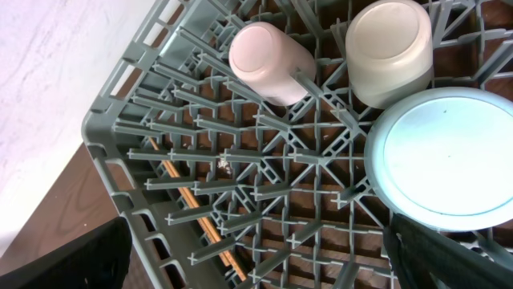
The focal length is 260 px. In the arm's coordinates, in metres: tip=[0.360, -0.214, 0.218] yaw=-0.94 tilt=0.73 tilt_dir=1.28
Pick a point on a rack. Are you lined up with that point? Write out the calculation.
Rack: at (119, 112)
Where the gripper would land if it went straight down: (346, 199)
Error right in the image ≈ -0.329 m
Error up in the image ≈ 0.123 m
Image right, in the arm's axes = (cos(yaw), sin(yaw)) = (cos(-0.94), sin(-0.94)) = (0.590, -0.808)
Image up, in the arm's axes = (-sin(yaw), cos(yaw)) = (0.808, 0.590)
Move = error right × image right + error up × image up = -0.329 × (0.590, -0.808) + 0.123 × (0.808, 0.590) = (-0.095, 0.338) m
Goal = tip + move = (0.360, -0.214) + (-0.095, 0.338) = (0.265, 0.124) m
Distance to move = √((-0.095)² + 0.338²) = 0.351 m
Lined up (within 0.02 m)? 0.351 ≥ 0.02, so no
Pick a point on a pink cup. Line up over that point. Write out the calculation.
Pink cup: at (269, 59)
Where the gripper would land if it went straight down: (346, 199)
Error right in the image ≈ -0.048 m
Error up in the image ≈ 0.128 m
Image right, in the arm's axes = (cos(yaw), sin(yaw)) = (cos(-0.94), sin(-0.94)) = (0.590, -0.808)
Image up, in the arm's axes = (-sin(yaw), cos(yaw)) = (0.808, 0.590)
Move = error right × image right + error up × image up = -0.048 × (0.590, -0.808) + 0.128 × (0.808, 0.590) = (0.075, 0.114) m
Goal = tip + move = (0.360, -0.214) + (0.075, 0.114) = (0.435, -0.100) m
Distance to move = √(0.075² + 0.114²) = 0.136 m
Lined up to begin with (within 0.02 m)? 0.136 ≥ 0.02, so no
